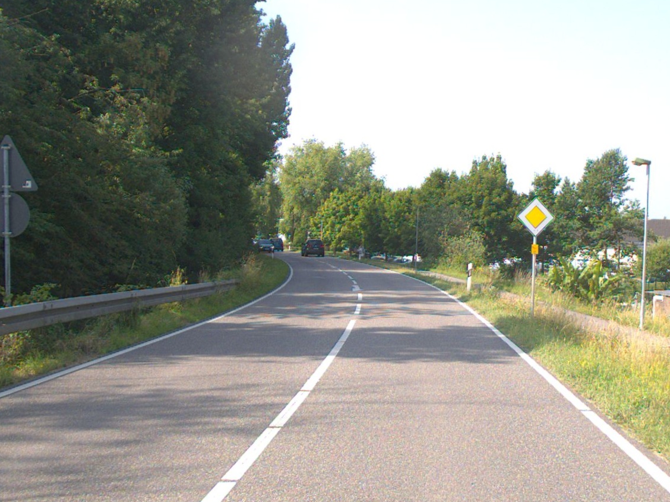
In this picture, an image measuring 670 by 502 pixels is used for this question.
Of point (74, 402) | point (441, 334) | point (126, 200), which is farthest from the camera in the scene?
point (126, 200)

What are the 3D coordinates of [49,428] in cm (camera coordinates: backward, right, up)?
(-859, -246, -147)

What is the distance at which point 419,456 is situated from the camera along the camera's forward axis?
746cm

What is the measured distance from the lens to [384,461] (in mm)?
7328

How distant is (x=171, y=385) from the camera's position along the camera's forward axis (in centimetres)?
1143

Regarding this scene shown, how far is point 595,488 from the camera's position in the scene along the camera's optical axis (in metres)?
6.45

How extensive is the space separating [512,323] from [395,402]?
33.0 feet

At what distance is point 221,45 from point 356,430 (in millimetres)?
37239

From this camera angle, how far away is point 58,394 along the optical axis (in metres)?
10.7

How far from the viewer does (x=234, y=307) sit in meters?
26.3

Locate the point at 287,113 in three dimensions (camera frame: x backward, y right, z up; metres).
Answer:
(-73.05, -3.59, 9.93)

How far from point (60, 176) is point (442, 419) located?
2498cm

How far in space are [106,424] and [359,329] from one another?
36.4ft

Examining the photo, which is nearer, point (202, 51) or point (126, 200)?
point (126, 200)

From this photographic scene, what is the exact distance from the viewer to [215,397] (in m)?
10.5

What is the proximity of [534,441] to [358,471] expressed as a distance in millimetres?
1865

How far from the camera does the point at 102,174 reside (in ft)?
105

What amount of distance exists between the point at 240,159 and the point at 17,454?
54.8 m

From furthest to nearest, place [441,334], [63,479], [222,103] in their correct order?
[222,103]
[441,334]
[63,479]

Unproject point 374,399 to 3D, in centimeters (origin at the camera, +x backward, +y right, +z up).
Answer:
(-1039, 43, -154)

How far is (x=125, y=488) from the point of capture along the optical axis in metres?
6.60

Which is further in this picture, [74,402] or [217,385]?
[217,385]
